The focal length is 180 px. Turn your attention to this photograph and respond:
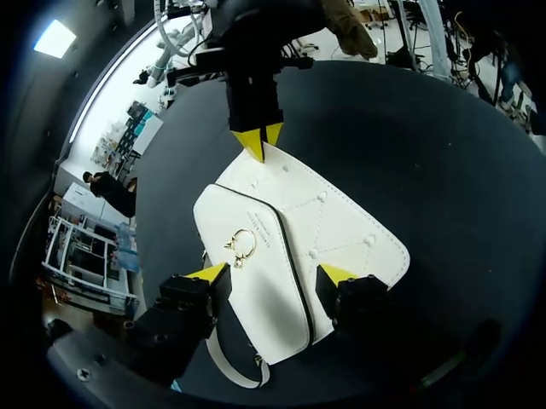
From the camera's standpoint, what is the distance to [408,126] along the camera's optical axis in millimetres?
156

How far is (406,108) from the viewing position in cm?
16.3

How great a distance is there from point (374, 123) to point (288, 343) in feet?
0.803

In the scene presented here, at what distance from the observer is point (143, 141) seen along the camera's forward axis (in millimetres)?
1141

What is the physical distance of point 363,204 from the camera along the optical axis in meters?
0.161

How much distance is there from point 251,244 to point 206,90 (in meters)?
0.866

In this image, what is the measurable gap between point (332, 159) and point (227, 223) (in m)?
0.137

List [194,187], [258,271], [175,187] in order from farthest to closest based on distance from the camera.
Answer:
[175,187]
[194,187]
[258,271]

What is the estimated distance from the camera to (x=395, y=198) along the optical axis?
0.472 feet

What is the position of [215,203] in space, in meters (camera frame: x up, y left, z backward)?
(0.000, 0.064, -0.197)

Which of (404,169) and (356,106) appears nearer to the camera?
(404,169)

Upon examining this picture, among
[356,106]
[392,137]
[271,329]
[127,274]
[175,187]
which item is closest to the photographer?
[271,329]

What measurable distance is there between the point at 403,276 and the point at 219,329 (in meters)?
0.223

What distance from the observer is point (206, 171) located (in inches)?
13.58

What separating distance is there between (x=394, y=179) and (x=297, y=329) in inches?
6.31

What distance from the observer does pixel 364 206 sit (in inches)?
6.27

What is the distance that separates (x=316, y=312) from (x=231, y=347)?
14.8 cm

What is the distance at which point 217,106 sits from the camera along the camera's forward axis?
48.7cm

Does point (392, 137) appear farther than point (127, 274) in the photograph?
No

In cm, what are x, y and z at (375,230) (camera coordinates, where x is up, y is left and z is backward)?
(-1.8, -6.7, -10.3)

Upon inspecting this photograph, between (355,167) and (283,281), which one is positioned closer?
(283,281)

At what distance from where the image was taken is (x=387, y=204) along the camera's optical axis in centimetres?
14.7

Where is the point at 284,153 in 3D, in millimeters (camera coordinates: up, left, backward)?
(47, -11, -166)
